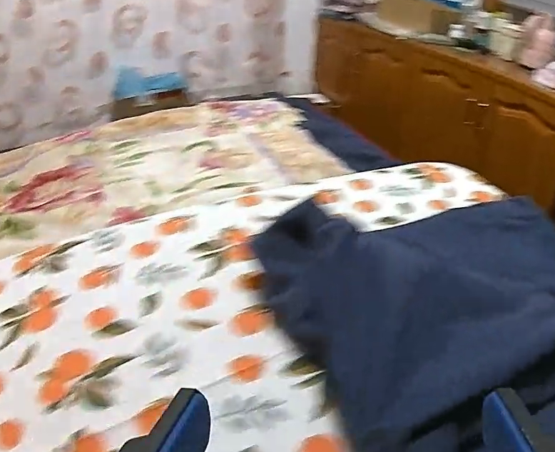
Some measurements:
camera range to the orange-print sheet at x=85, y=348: 0.25 meters
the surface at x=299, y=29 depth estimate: 2.03 meters
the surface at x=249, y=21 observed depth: 1.90 meters
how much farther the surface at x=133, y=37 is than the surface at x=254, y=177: 0.76 meters
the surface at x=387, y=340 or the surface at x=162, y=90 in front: the surface at x=387, y=340
